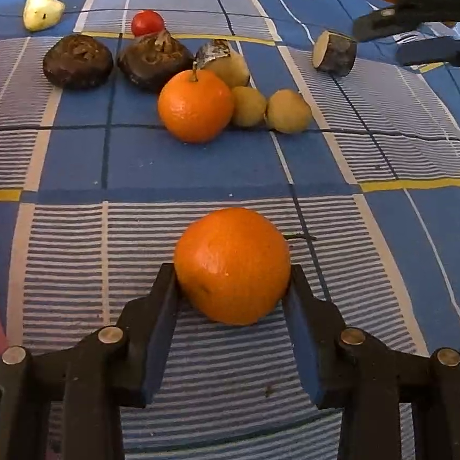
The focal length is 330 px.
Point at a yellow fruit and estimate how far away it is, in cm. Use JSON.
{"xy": [251, 104], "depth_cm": 18.2}
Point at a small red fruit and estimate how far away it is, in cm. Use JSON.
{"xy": [147, 22], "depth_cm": 21.9}
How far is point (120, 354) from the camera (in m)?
0.07
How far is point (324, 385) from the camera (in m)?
0.06
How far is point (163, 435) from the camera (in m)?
0.09
